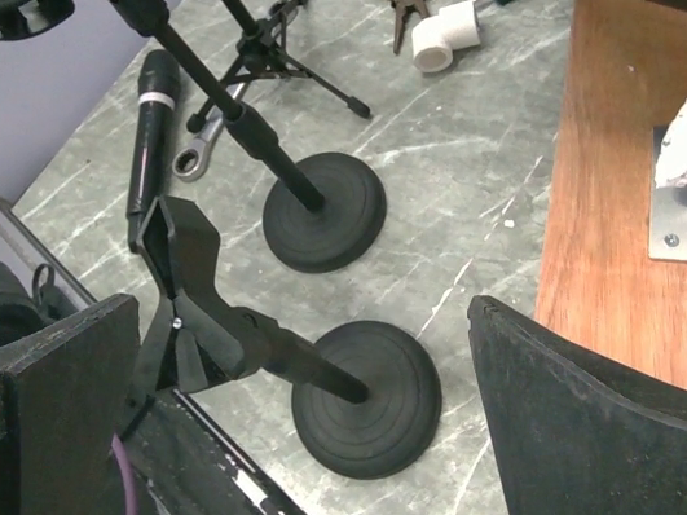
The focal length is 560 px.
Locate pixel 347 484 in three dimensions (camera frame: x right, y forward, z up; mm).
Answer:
(2, 393, -156)

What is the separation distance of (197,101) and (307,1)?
0.532 feet

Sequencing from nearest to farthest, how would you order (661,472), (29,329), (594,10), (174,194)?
(661,472) < (29,329) < (594,10) < (174,194)

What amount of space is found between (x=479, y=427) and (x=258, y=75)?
0.386 m

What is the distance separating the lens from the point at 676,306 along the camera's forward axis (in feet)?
1.148

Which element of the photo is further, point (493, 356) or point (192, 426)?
point (192, 426)

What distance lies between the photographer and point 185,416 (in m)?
0.459

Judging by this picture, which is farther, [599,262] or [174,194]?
[174,194]

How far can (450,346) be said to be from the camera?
0.404 m

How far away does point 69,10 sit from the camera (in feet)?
0.878

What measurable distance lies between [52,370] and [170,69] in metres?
0.559

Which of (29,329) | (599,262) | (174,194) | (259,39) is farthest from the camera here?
(174,194)

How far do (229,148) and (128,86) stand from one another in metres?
0.204

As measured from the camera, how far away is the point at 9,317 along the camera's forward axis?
407mm

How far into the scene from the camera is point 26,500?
0.307ft

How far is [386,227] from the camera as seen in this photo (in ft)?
1.509

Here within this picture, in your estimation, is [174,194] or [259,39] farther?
[174,194]

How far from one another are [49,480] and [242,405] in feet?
1.158

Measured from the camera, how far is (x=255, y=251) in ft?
1.630

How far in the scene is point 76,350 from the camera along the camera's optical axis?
4.38 inches

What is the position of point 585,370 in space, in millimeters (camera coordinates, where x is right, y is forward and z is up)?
(39, 93, -18)

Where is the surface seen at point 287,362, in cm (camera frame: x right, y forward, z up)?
(-2.8, 28.0, -5.2)

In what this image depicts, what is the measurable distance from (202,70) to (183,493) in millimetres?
315
